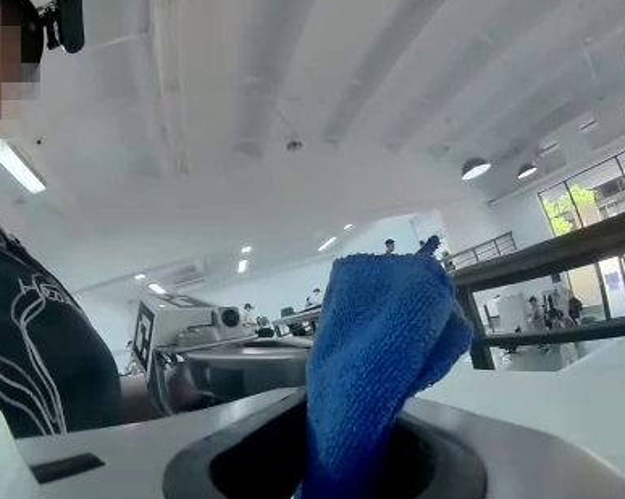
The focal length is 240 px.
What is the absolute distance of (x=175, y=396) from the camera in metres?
0.173

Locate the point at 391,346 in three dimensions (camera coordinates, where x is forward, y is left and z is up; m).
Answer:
(0.068, -0.024, -0.029)

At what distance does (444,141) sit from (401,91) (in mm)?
2127

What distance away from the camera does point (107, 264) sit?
3.125m

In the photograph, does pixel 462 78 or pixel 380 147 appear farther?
pixel 380 147

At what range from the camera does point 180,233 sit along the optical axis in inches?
140.18

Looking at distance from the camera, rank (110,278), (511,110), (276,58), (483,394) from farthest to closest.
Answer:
(511,110) > (110,278) > (276,58) > (483,394)

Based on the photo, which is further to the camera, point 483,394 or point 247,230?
point 247,230

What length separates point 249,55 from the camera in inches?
92.81

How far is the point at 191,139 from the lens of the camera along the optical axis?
10.288ft

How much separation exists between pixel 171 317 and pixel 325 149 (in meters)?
4.703

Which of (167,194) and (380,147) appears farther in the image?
(380,147)

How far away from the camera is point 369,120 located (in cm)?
411.2

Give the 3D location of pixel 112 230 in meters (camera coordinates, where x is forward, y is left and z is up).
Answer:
(3.153, 2.998, 0.343)

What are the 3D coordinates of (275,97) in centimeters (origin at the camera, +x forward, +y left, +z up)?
(303.1, 51.2, 202.9)

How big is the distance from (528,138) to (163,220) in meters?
8.597

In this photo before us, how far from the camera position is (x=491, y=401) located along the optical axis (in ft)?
1.266

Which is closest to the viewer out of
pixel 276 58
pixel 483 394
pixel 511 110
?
pixel 483 394

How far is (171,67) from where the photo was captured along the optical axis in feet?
6.222

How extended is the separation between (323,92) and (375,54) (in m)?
0.914

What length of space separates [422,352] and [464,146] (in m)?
6.740

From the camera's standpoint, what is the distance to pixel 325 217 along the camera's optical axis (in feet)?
14.661

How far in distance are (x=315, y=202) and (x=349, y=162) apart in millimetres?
1115
